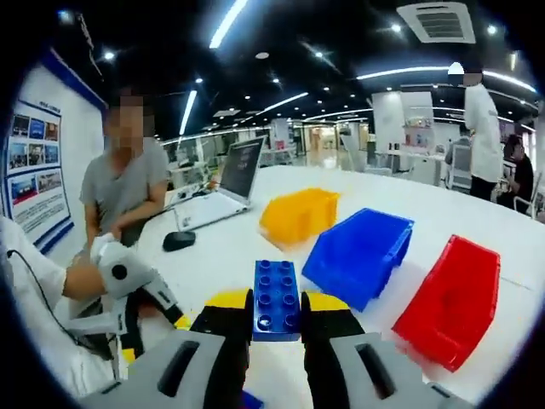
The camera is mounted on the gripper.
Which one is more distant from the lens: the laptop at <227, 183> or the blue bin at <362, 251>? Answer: the laptop
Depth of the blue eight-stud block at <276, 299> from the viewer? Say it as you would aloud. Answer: four inches
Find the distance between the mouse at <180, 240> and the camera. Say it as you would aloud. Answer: sixteen inches
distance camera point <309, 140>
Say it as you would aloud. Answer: one hundred ninety inches
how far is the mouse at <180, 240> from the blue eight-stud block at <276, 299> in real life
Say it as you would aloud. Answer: fifteen inches
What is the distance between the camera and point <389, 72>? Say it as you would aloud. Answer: ninety-six inches
